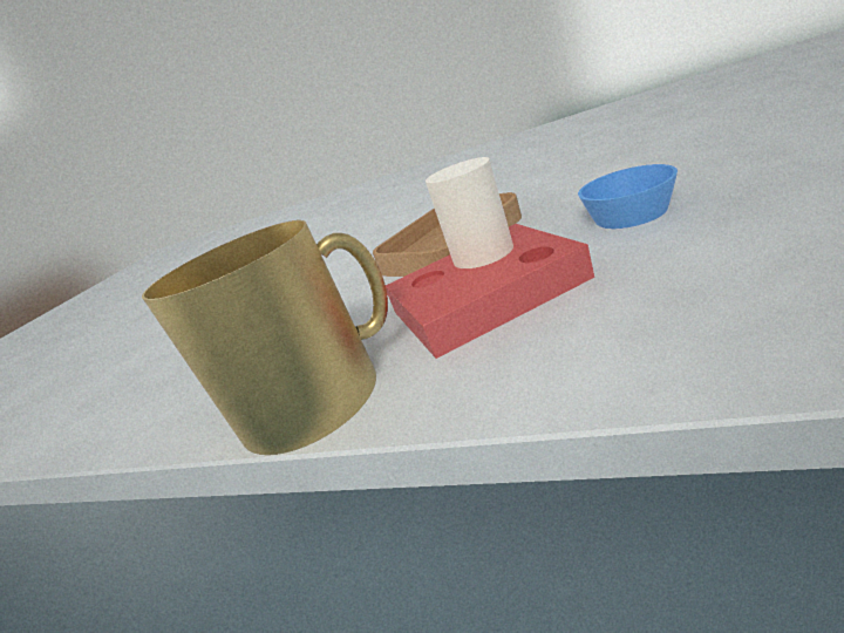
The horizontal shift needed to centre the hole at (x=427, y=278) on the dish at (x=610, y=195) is 18.2 centimetres.
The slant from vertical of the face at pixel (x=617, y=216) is 19°.
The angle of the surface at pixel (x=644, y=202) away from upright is 18°.
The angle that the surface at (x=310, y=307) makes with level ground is 90°.
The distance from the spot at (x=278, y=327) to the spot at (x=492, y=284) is 14.0 centimetres.
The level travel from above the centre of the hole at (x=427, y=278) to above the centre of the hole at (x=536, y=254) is 8.1 centimetres.
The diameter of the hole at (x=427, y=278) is 2.6 centimetres.
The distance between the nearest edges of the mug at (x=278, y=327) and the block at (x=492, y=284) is 1.4 centimetres.
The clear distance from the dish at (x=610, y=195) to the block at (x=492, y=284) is 5.0 centimetres.
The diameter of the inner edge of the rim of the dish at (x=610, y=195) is 6.9 centimetres.
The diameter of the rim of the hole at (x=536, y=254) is 2.4 centimetres.
